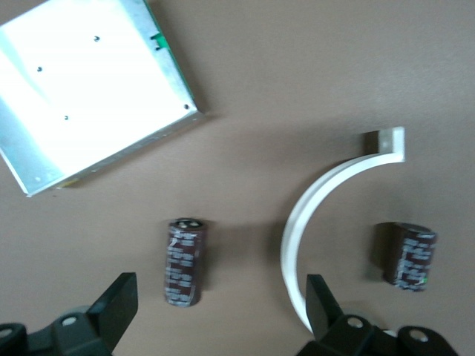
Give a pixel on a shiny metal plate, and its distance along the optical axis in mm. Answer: (90, 89), 182 millimetres
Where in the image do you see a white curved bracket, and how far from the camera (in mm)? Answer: (300, 214), 208 millimetres
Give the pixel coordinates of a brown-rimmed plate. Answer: not visible
